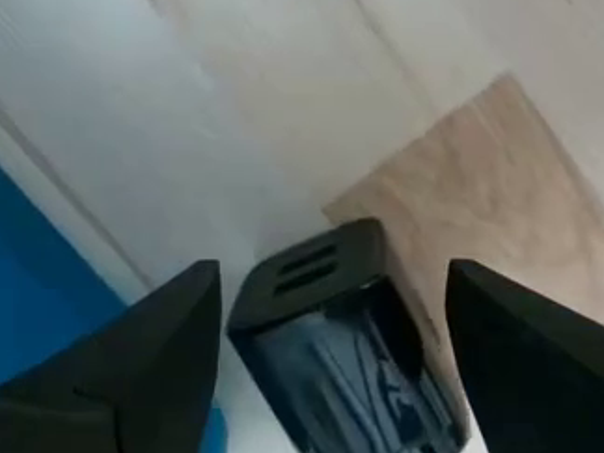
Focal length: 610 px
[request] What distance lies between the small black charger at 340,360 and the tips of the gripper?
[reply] 1.4 centimeters
